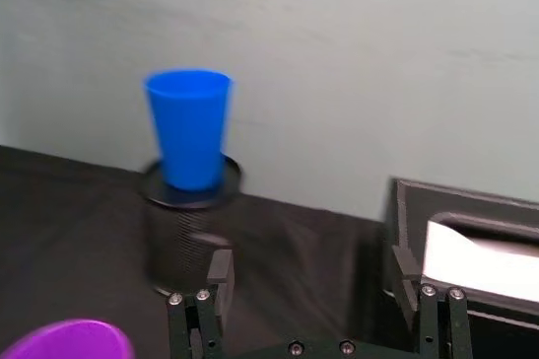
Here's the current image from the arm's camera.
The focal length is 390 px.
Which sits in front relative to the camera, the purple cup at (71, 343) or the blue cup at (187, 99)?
The purple cup sits closer.
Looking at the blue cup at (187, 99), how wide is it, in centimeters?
4.9 cm wide.
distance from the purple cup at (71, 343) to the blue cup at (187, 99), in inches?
They're about 6.1 in apart.
